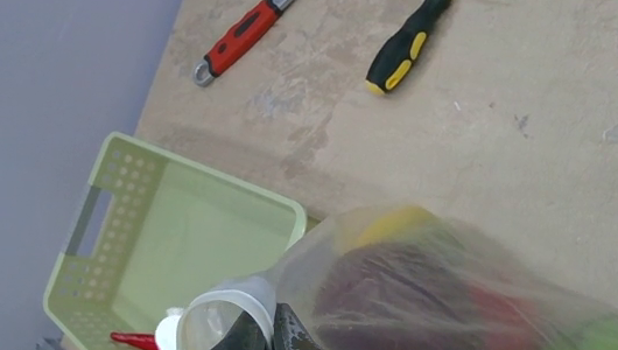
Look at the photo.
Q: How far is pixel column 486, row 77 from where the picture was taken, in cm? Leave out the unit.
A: 40.7
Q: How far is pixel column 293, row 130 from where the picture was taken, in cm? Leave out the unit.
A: 50.8
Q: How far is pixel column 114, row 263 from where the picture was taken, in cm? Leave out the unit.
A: 58.5
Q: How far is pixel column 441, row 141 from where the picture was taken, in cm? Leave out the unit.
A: 41.4
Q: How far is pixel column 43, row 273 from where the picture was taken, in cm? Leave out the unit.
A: 63.3
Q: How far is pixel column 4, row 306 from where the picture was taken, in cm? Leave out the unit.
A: 60.2
